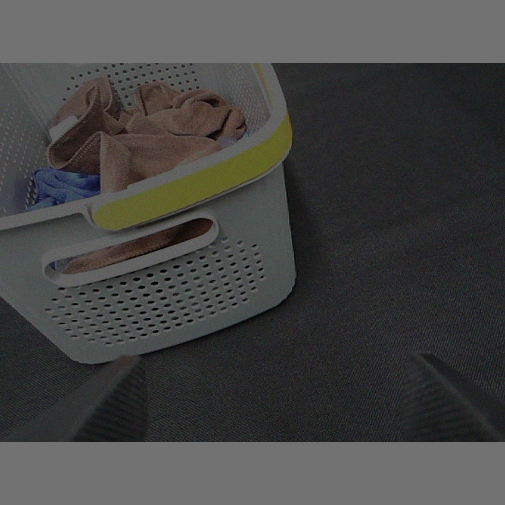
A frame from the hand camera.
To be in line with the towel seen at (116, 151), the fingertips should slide 5.1 in to the left.
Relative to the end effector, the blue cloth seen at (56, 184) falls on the left.
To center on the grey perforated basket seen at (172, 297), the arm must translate left.
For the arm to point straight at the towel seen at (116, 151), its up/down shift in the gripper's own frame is 0.9 in up.
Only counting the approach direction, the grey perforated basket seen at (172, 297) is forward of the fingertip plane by 9.4 in.
